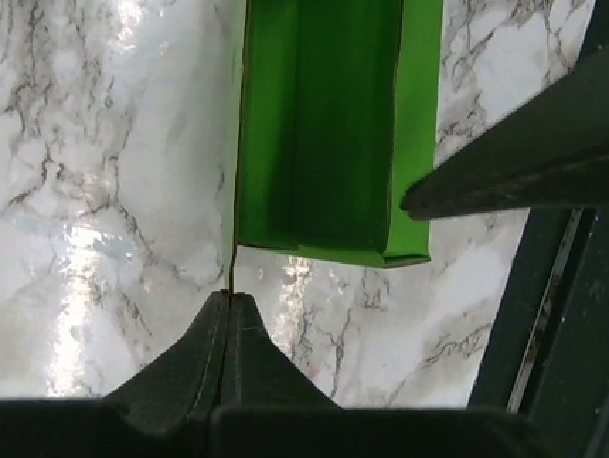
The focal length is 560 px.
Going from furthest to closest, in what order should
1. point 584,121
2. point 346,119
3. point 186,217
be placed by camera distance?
point 186,217, point 346,119, point 584,121

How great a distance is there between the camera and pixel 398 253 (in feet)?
0.569

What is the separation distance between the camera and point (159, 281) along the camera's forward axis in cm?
25.4

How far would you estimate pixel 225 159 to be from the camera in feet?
0.829

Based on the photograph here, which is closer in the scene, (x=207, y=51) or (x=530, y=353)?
(x=207, y=51)

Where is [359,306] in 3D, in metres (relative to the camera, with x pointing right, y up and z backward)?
(0.027, -0.039, -0.280)

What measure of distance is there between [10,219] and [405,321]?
7.70 inches

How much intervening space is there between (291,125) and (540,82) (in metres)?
0.131

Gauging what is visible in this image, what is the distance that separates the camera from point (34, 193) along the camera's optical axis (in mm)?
235

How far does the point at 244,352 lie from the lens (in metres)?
0.100

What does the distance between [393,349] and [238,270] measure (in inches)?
3.59

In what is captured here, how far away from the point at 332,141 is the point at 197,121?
62 millimetres

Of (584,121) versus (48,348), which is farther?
(48,348)

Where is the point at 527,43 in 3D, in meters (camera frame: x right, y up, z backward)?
(0.108, 0.090, -0.280)

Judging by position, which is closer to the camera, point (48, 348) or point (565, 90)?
point (565, 90)

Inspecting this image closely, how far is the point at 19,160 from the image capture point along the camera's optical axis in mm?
232

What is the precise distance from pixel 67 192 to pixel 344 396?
0.169m

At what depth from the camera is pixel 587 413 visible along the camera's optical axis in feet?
1.062

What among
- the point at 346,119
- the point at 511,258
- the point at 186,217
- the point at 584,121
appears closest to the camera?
the point at 584,121

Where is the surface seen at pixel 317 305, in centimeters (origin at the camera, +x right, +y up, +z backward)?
(0.6, -3.8, -27.5)

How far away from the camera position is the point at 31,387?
0.247 metres

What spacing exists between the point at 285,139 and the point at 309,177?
0.066 ft

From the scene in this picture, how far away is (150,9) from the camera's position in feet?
0.773
